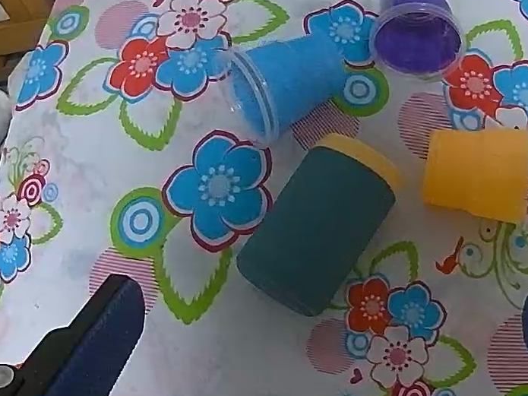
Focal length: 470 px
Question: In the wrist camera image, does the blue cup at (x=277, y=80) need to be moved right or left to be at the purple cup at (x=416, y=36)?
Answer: right

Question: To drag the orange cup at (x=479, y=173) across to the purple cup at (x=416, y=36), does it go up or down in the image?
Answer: up

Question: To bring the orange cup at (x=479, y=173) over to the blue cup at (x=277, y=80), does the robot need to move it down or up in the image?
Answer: up

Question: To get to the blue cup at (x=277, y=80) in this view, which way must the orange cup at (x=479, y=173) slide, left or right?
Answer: left

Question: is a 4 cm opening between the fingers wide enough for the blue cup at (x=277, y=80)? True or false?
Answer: false

